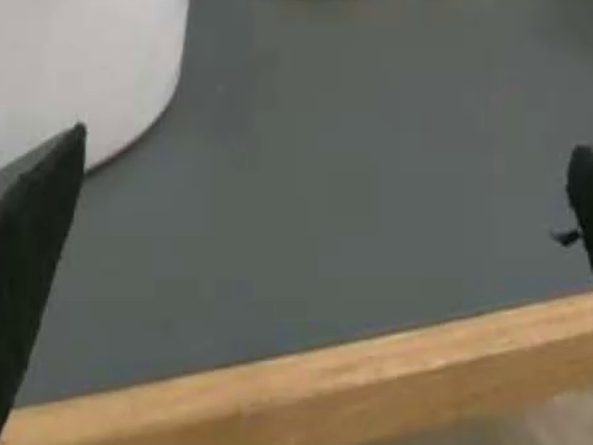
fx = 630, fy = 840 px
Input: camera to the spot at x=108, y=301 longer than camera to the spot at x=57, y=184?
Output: Yes
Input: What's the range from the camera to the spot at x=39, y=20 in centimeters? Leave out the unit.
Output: 19.4
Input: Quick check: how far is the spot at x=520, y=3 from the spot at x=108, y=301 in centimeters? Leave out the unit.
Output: 33.3
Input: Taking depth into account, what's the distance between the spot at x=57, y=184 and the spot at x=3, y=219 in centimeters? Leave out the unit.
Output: 2.0
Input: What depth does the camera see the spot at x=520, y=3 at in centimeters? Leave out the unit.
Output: 42.4
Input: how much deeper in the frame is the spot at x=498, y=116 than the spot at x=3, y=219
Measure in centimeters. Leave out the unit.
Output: 21.6
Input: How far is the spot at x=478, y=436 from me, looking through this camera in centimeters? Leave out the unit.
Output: 118.1
